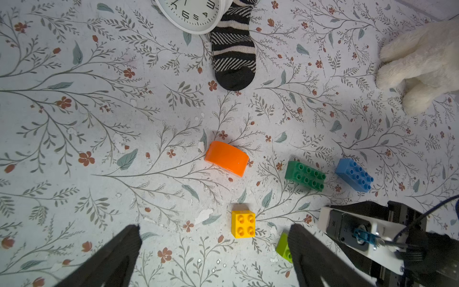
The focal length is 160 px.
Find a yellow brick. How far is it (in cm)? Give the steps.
Location: (243, 218)
Edge pixels: (231, 224), (255, 224)
Size in pixels = 255 - 231 = 24 px
Real size ≈ 3.6 cm
Depth = focal length × real size / size in pixels = 160 × 3.6 / 24 = 24.0 cm
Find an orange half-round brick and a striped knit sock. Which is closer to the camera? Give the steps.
Orange half-round brick: at (225, 156), depth ≈ 22.6 cm
Striped knit sock: at (233, 46), depth ≈ 27.2 cm
Compare the depths: 22.6 < 27.2
Closer: orange half-round brick
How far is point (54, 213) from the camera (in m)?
0.20
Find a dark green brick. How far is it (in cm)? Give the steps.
Location: (300, 172)
Edge pixels: (286, 168), (323, 182)
Size in pixels = √((323 - 286)² + (182 - 168)²) = 40 px
Real size ≈ 6.9 cm
Depth = focal length × real size / size in pixels = 160 × 6.9 / 40 = 27.6 cm
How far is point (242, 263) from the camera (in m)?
0.25
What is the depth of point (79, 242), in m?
0.20
